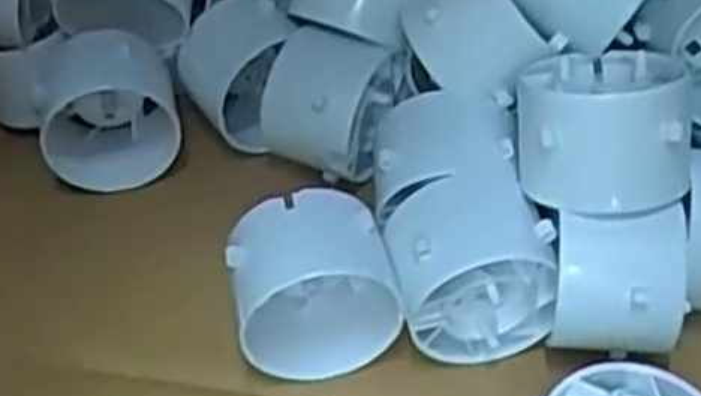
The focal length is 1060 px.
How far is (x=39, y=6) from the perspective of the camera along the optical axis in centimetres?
38.2

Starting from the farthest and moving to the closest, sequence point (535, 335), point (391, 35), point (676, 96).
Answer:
point (391, 35) → point (535, 335) → point (676, 96)

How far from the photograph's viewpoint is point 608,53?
33.0 centimetres

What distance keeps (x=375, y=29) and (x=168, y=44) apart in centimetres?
7.7

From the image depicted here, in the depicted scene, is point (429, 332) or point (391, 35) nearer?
point (429, 332)

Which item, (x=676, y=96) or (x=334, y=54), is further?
(x=334, y=54)

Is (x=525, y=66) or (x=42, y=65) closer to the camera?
(x=525, y=66)

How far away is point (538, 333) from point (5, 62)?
0.702 ft

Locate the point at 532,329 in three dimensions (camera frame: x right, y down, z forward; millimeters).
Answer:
(55, 40, 328)

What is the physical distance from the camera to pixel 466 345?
326 millimetres

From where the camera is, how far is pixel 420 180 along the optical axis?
1.060 ft

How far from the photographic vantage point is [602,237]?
1.008 ft

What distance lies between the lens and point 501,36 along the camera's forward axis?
1.079 ft

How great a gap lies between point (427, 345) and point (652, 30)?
125 millimetres

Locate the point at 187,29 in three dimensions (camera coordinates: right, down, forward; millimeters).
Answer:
(-58, -60, 372)

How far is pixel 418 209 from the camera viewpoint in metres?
0.319

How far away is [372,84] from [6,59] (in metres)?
0.137

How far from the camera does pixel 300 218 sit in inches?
12.45

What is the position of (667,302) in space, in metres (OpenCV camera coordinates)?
(0.089, 0.029, 0.305)

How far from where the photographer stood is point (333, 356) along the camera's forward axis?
32.9 centimetres

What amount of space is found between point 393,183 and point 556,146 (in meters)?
0.055

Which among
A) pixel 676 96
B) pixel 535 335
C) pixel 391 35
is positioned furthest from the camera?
pixel 391 35
